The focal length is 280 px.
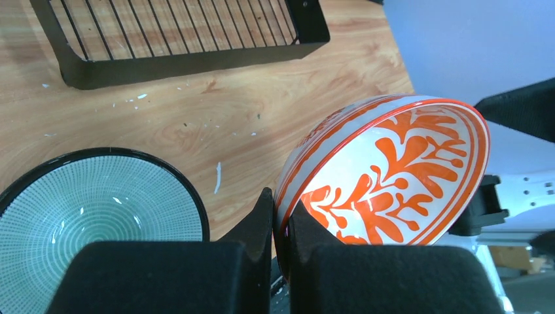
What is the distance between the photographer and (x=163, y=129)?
271 millimetres

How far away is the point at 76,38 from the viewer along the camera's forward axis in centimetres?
23.9

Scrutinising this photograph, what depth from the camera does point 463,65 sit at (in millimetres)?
607

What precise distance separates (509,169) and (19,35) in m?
0.833

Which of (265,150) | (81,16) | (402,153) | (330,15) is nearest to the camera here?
(402,153)

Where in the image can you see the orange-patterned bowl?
(393, 169)

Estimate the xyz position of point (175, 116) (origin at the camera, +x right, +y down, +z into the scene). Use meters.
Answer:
(-0.107, -0.043, 0.281)

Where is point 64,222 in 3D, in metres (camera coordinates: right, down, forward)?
(-0.142, 0.041, 0.182)

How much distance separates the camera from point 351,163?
0.159m

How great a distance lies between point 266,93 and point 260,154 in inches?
3.22

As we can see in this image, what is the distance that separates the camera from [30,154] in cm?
20.6

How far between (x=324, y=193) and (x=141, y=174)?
0.125 m

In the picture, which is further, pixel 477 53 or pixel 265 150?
pixel 477 53

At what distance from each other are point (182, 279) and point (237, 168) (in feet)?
0.939

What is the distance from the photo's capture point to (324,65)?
453 millimetres

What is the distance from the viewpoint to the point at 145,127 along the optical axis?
26.1 centimetres

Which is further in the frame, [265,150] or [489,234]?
[489,234]

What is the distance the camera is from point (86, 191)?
7.16 inches
